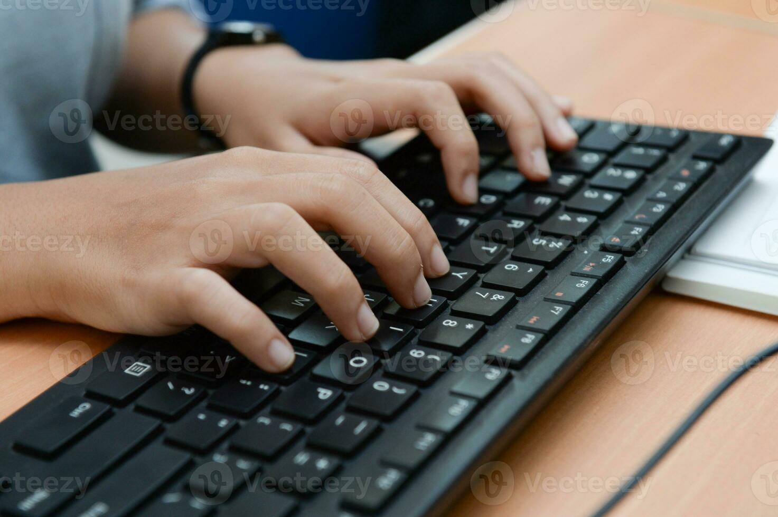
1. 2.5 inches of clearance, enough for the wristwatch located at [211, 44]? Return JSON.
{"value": true}
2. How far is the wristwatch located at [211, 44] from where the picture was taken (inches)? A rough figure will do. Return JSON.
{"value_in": 18}
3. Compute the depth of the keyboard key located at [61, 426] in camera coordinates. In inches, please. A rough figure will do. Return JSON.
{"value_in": 10}
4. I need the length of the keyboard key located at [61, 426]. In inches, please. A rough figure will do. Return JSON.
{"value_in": 1}
